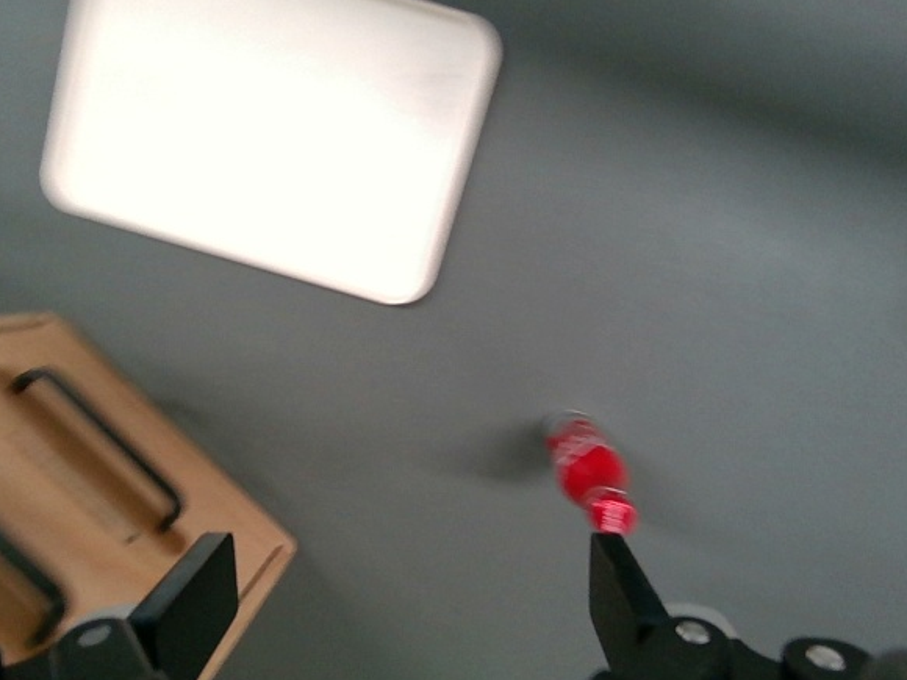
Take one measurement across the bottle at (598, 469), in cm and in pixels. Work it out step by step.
Physical span ~ 5.5 cm
Endpoints: (566, 497), (618, 453)
Apparent span = sqrt((618 - 566)**2 + (497 - 453)**2) = 68 px
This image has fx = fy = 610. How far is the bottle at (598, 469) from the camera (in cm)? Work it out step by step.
Distance = focal length * physical span / apparent span = 610 * 5.5 / 68 = 49.3 cm
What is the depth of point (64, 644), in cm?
9.6
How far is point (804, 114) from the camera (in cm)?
54.0
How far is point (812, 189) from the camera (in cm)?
54.8
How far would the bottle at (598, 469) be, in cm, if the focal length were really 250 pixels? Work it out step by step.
Distance = focal length * physical span / apparent span = 250 * 5.5 / 68 = 20.2 cm
